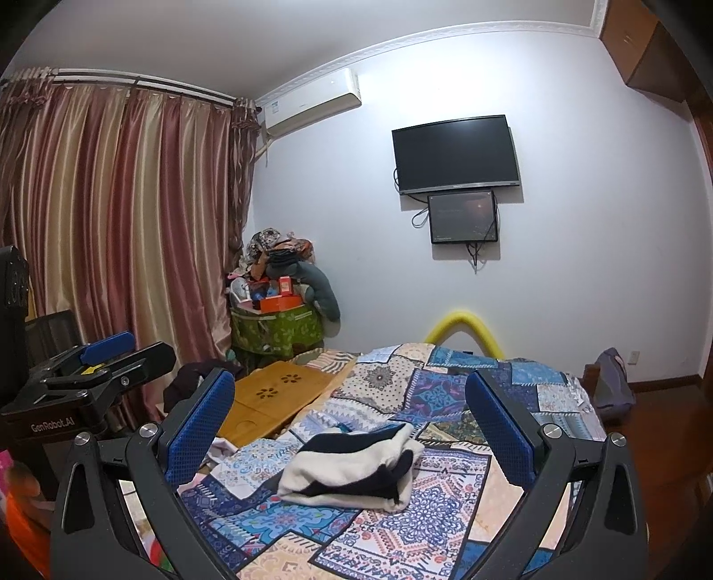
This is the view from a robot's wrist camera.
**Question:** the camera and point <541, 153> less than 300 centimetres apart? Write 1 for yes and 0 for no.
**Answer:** 1

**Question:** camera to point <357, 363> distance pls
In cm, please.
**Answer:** Point <357, 363> sits about 99.4 centimetres away.

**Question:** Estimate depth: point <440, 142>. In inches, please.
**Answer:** 55.1 inches from the camera.

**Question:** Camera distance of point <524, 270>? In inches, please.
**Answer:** I'd estimate 53.1 inches.

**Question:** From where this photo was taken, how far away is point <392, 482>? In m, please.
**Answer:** Its depth is about 0.321 metres.

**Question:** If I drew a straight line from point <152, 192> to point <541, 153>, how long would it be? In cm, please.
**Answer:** They're about 251.2 centimetres apart.

